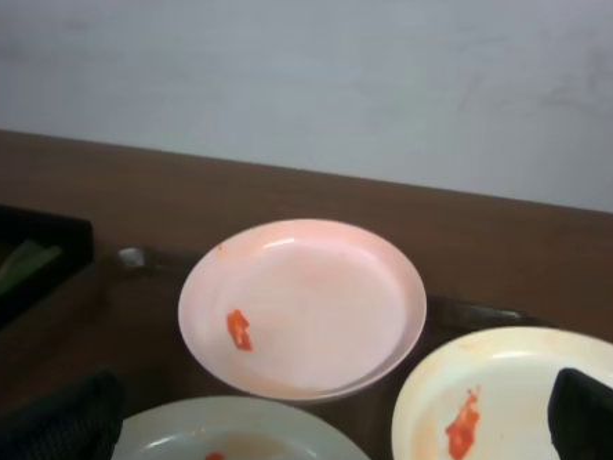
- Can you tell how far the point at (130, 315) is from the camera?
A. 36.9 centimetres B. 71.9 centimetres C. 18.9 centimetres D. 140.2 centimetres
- A.
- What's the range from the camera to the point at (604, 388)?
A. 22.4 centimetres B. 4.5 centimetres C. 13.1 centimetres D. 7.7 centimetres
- D.
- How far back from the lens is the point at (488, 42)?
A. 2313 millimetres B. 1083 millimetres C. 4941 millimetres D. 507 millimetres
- D.
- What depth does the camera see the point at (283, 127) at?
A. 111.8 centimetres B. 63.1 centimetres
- B.
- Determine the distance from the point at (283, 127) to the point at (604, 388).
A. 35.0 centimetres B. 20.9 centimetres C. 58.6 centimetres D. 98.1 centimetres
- C.
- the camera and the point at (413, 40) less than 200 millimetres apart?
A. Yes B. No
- B.
